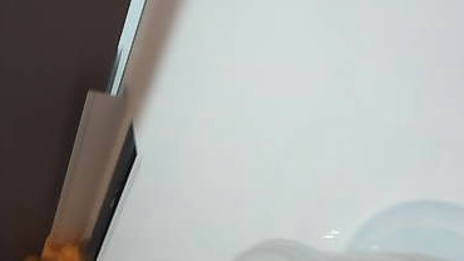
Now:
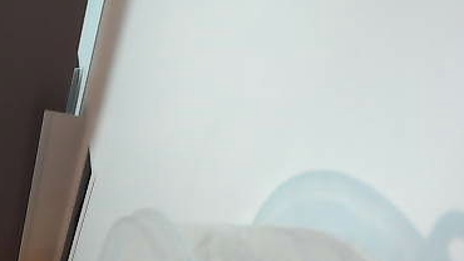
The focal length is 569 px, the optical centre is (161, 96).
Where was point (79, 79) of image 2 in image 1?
[120, 59]
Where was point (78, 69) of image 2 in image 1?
[120, 49]
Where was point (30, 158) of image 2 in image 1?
[68, 135]
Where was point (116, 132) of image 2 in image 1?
[168, 119]
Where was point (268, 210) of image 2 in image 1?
[373, 226]
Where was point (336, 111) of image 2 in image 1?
[461, 147]
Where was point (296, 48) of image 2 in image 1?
[410, 78]
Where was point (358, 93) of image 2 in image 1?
out of view
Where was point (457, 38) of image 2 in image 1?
out of view
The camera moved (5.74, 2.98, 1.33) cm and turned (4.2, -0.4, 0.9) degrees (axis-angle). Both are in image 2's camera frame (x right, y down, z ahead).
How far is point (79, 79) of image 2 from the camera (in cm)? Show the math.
Same point in image 1: (120, 59)
Lens distortion: small
Corrected for the turn = (120, 59) rotated by (-4.2, 0.4, -0.9) degrees = (124, 101)
Shift in x = 124 - 79 = 45 px
Pixels from centre = 124 - 161 = -37 px
Depth = (focal length * move right - pixels from centre * move ahead) / shift = (569 * 5.74 - (-37) * 1.33) / 45 = (3266.06 - (-49.21)) / 45 = 3315.27 / 45 = 73.7 cm
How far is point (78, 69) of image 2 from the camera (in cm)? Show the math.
Same point in image 1: (120, 49)
Lens distortion: small
Corrected for the turn = (120, 49) rotated by (-4.2, 0.4, -0.9) degrees = (124, 91)
Shift in x = 124 - 78 = 46 px
Pixels from centre = 124 - 161 = -37 px
Depth = (focal length * move right - pixels from centre * move ahead) / shift = (569 * 5.74 - (-37) * 1.33) / 46 = (3266.06 - (-49.21)) / 46 = 3315.27 / 46 = 72.1 cm
